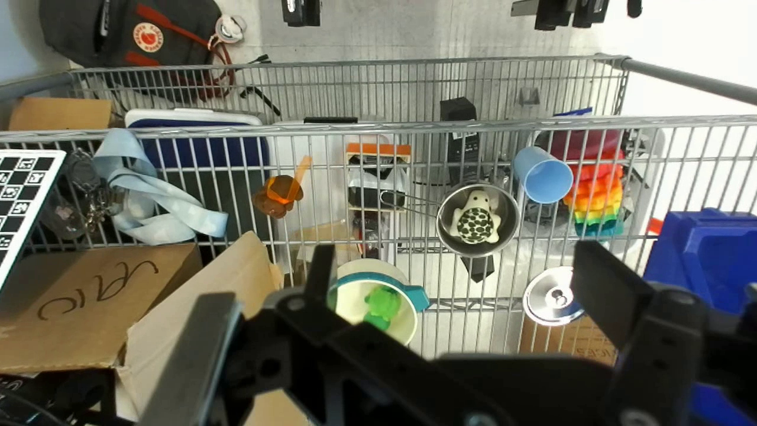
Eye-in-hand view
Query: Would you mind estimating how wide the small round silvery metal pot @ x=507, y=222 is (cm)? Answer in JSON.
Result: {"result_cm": 10.0}
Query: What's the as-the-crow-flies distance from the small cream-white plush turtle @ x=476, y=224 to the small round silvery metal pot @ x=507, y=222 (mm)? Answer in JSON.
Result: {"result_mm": 42}
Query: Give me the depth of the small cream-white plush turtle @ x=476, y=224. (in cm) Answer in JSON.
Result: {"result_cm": 54.7}
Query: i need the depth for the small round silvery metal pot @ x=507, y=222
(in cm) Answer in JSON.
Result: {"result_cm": 55.4}
